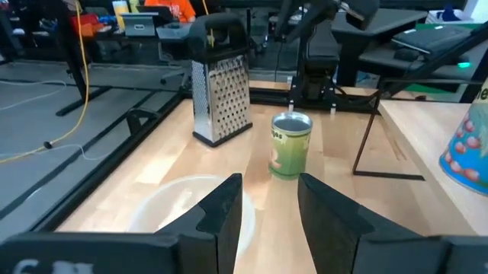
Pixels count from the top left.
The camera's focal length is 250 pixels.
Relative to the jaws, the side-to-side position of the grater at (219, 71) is 6 cm left.
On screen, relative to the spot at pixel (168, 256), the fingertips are higher.
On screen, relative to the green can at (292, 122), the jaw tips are lower.
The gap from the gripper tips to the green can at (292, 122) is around 32 cm.
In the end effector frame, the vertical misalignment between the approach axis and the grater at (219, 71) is 2 cm up.
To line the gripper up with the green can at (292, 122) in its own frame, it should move 7 cm right and 6 cm down.
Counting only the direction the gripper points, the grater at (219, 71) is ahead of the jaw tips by 38 cm.
